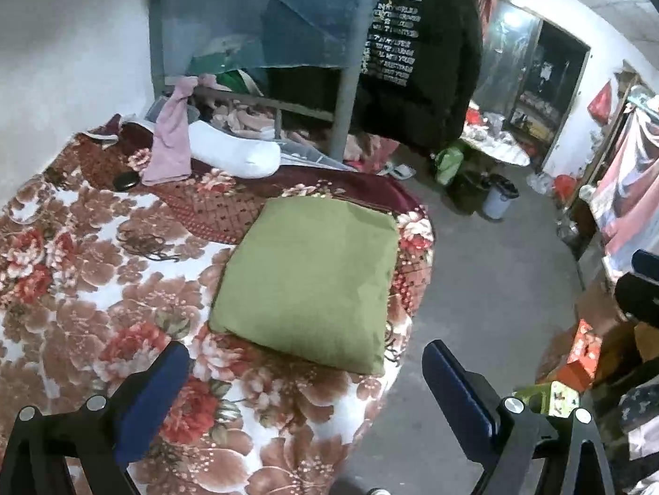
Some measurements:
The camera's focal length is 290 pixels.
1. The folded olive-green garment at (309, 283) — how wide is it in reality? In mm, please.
322mm.
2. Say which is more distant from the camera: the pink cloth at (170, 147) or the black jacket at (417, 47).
The pink cloth.
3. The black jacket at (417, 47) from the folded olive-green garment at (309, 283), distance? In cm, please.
66.8cm.
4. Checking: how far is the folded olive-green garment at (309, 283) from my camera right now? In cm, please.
53.7cm.
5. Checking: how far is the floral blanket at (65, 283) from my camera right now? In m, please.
0.539m.
